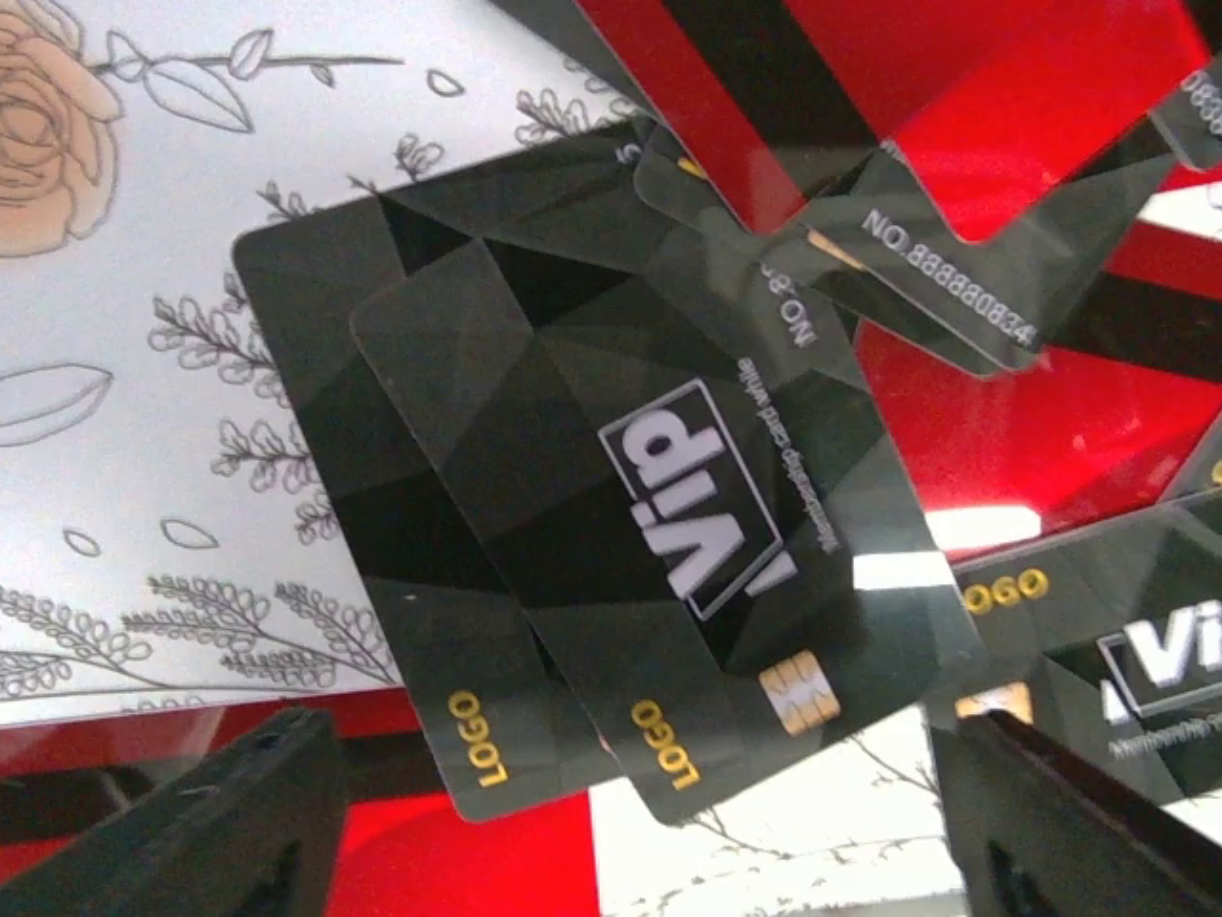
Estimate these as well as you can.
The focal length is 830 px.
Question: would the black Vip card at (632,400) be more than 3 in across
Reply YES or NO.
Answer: NO

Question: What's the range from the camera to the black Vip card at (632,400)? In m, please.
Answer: Approximately 0.105 m.

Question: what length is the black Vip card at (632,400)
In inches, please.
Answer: Roughly 3.4 in at its longest.

